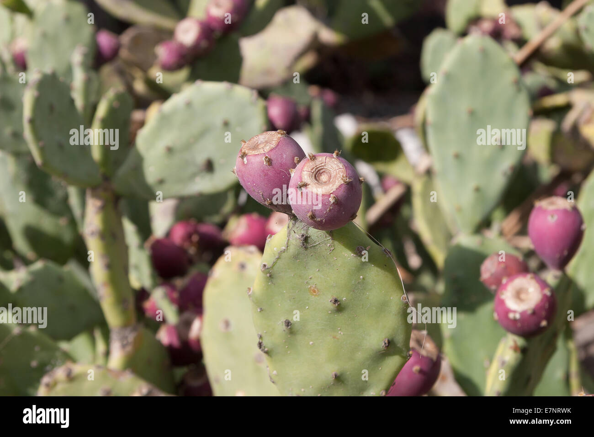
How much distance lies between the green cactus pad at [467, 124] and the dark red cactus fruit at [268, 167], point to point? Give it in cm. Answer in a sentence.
I'd say 38.3 cm.
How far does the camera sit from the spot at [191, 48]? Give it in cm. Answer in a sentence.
Its depth is about 106.1 cm.
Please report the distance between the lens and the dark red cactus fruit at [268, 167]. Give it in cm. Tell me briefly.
Roughly 59.3 cm.
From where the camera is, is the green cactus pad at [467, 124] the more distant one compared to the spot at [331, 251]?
Yes
